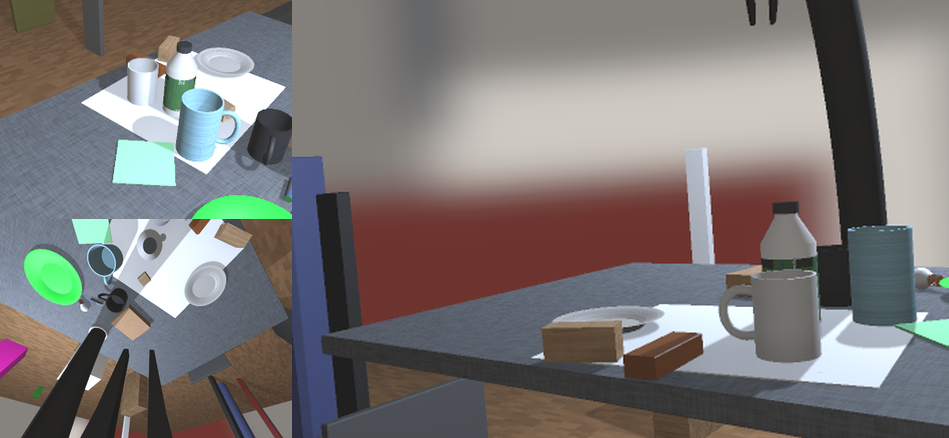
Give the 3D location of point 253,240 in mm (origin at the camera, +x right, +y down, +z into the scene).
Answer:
(929, -766, 1017)

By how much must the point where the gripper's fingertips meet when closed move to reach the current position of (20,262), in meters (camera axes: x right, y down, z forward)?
(-0.433, -0.258, 0.289)

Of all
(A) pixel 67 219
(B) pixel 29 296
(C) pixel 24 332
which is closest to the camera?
(A) pixel 67 219

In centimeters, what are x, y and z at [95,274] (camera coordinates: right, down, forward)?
(-18.6, -19.9, 43.1)

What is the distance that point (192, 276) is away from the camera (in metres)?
0.42

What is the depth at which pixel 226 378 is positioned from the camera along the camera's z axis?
223.7 centimetres

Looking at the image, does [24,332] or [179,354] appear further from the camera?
[24,332]

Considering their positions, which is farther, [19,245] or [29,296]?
[29,296]

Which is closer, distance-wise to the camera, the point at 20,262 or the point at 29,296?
the point at 20,262

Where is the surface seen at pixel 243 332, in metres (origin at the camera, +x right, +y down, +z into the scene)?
(0.484, 0.019, 0.579)

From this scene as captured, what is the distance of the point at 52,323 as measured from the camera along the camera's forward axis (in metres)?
0.56

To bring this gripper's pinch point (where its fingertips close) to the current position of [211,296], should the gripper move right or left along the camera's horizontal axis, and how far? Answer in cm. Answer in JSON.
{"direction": "right", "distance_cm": 26.6}

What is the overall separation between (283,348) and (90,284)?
2.69m

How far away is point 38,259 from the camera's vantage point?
1.297 feet

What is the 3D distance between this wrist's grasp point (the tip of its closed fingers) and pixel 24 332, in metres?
2.28

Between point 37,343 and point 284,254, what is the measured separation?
10.155 feet

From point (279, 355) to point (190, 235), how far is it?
2586 mm

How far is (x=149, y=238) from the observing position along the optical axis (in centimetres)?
24.3

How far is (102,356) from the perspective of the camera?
1.51 metres

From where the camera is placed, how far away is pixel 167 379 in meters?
0.83

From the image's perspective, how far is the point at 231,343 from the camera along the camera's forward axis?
62.0cm

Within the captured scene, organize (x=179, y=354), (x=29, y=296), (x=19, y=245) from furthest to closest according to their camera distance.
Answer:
(x=179, y=354) > (x=29, y=296) > (x=19, y=245)

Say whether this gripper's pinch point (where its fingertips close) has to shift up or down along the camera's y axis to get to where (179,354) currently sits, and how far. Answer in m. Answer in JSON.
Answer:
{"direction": "down", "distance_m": 0.124}

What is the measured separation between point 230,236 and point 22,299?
0.78 meters

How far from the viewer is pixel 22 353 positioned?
1752 mm

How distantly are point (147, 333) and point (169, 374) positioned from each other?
389 mm

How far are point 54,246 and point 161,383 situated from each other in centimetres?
91.5
